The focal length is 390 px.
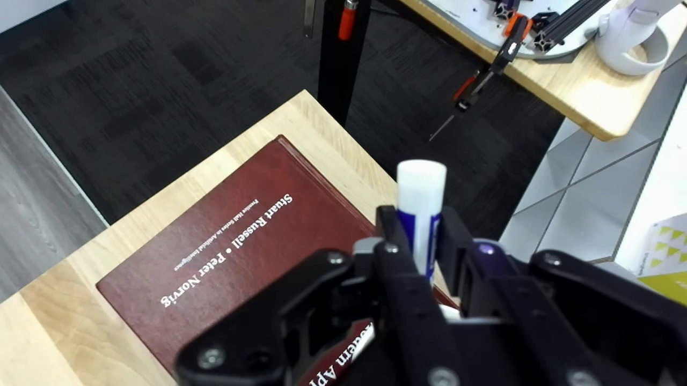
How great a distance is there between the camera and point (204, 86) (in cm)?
136.9

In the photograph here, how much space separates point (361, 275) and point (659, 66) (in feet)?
2.026

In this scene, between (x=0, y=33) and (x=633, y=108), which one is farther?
(x=0, y=33)

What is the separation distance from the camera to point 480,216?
1356mm

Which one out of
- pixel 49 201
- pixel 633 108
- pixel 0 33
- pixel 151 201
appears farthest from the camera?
pixel 0 33

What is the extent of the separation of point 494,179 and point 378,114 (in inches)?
18.74

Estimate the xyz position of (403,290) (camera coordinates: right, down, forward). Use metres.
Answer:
(0.014, 0.024, 0.098)

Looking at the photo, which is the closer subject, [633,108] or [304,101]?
[304,101]

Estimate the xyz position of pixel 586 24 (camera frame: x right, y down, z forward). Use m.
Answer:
(0.337, -0.239, 0.553)

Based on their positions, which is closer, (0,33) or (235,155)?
(235,155)

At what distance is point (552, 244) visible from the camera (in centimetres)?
98.6

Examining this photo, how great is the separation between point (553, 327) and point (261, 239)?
10.83 inches

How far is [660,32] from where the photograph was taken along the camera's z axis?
54.6 cm

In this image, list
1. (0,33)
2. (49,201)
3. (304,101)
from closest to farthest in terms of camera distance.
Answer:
1. (304,101)
2. (49,201)
3. (0,33)

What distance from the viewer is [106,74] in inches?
52.65

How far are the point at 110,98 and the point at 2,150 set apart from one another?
349 mm

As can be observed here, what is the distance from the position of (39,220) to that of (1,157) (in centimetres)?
24.9

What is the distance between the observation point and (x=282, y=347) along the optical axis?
91 millimetres

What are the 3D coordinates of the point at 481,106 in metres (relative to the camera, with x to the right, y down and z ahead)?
(0.512, -0.332, 1.492)

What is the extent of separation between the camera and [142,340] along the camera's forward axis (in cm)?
29.9

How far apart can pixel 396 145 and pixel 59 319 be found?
1.187m

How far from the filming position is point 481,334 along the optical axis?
0.092 m

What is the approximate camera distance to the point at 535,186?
1.352 m
